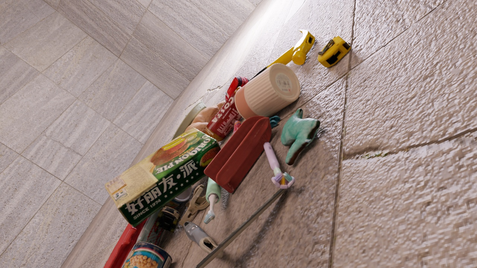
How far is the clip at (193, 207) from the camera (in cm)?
68.3
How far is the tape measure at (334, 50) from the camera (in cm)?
60.0
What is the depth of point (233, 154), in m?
0.568
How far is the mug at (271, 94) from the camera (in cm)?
67.0
